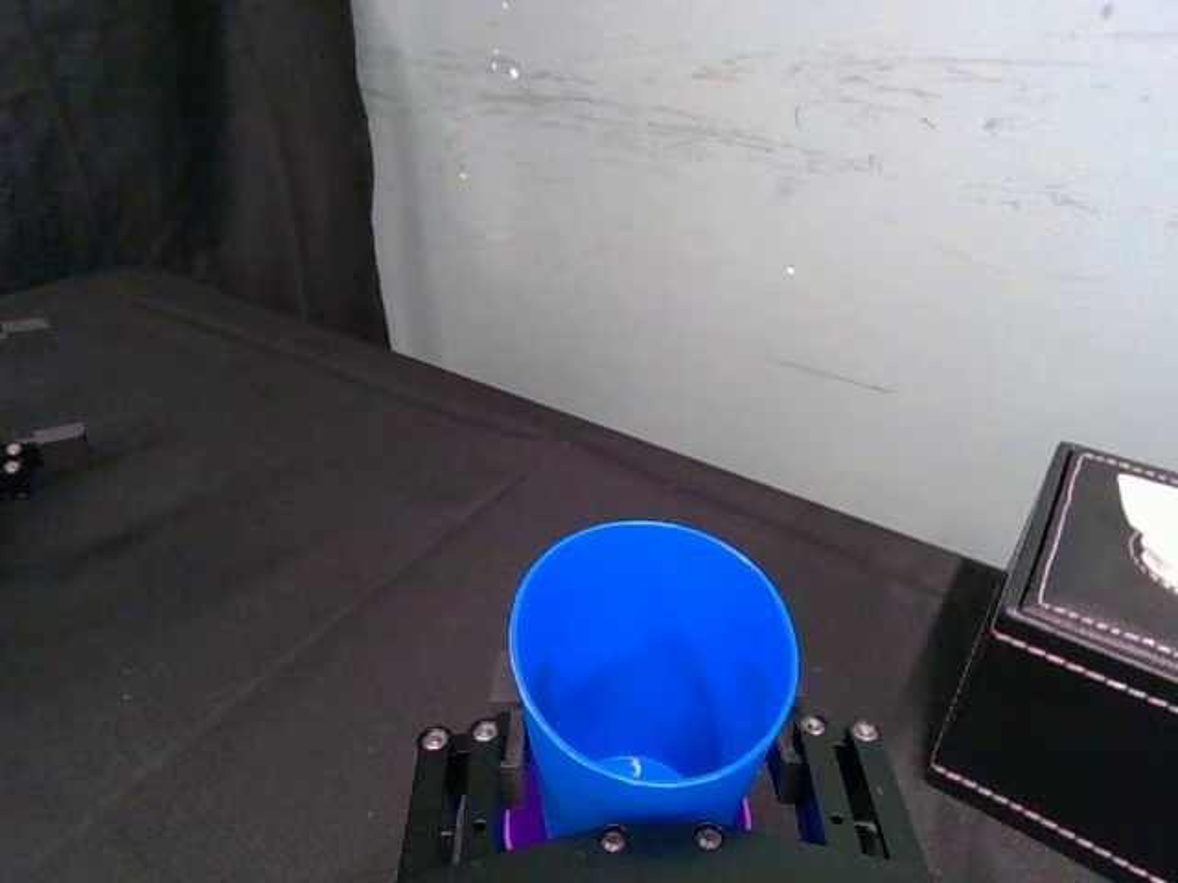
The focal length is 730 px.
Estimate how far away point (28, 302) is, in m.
0.676
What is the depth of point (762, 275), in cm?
65.9
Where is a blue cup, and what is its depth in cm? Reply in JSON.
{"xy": [652, 642], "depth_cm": 18.2}
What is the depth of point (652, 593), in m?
0.176
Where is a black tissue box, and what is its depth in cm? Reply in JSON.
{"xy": [1057, 740], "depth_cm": 23.8}
